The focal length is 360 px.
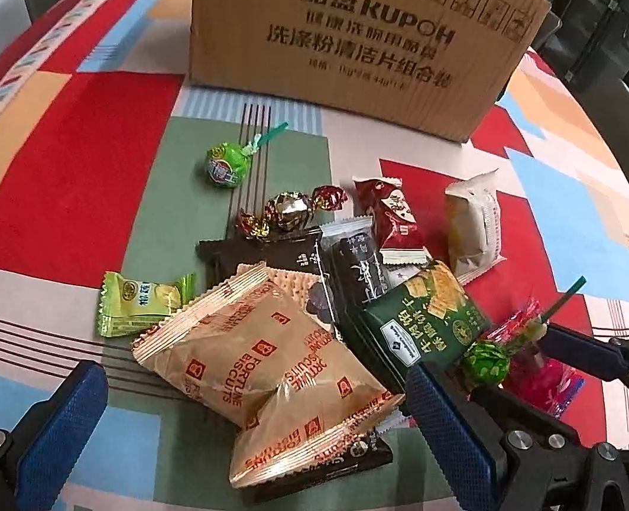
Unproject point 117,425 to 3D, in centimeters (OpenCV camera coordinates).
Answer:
(-8.2, 7.4, 12.7)

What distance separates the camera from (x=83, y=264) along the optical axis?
0.157 metres

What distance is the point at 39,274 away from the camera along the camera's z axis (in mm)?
146

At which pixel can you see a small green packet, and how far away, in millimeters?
(139, 302), 144 millimeters

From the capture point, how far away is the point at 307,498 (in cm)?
13.3

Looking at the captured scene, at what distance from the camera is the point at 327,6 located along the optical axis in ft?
0.617

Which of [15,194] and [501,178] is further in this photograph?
[501,178]

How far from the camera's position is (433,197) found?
9.74 inches

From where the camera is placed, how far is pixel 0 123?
0.181 meters

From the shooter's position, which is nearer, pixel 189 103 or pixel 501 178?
pixel 189 103

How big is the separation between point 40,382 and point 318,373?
126mm

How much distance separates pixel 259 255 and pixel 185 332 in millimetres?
59

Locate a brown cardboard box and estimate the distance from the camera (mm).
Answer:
(356, 29), 202 mm

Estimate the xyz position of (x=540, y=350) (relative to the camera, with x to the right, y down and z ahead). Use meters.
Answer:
(0.136, 0.054, 0.181)

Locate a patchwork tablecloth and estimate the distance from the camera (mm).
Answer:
[64, 190], 173 mm

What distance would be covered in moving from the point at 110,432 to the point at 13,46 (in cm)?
38.4

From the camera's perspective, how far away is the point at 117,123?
0.208 m

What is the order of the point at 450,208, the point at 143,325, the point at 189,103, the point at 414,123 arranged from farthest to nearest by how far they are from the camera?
the point at 414,123, the point at 189,103, the point at 450,208, the point at 143,325

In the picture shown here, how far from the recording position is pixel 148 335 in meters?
0.125

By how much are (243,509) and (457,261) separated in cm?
17.7
